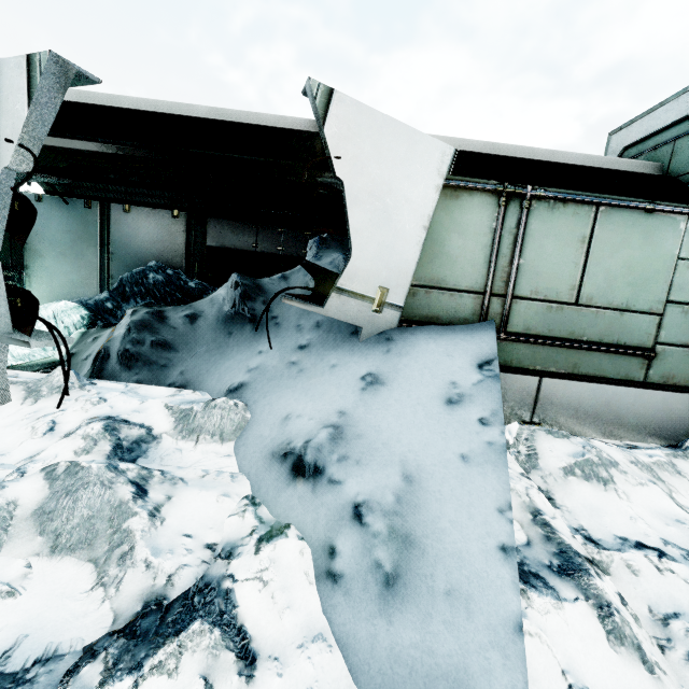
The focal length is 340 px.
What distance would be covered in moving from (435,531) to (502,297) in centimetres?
250

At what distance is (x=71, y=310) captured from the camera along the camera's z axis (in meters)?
5.80

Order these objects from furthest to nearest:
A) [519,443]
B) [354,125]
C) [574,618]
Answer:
1. [519,443]
2. [354,125]
3. [574,618]

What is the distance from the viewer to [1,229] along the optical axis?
8.28 ft

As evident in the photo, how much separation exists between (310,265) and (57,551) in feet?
8.59

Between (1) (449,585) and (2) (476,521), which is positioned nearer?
(1) (449,585)

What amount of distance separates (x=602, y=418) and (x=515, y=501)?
6.28 feet

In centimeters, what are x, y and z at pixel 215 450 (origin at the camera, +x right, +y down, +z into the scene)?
(-106, 87, 284)

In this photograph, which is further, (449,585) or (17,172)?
(17,172)

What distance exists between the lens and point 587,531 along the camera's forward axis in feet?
7.97

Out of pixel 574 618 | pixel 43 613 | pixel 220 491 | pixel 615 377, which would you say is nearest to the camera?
pixel 43 613

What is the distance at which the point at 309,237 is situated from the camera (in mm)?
7188

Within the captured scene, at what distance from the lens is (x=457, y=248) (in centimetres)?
345

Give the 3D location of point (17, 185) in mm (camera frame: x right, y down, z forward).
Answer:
(-2030, -987, 2141)

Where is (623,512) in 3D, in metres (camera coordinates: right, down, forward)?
(2.06, 1.24, 2.54)

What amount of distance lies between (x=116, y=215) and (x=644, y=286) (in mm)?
8806

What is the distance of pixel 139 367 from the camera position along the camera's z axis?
13.6 ft

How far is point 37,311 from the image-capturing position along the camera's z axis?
269 cm

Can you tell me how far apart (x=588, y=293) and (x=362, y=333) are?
2343mm

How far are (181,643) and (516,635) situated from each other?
1.36m

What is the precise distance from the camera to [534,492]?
274 centimetres

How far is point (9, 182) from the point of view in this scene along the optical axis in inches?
94.6

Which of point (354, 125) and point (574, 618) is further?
point (354, 125)
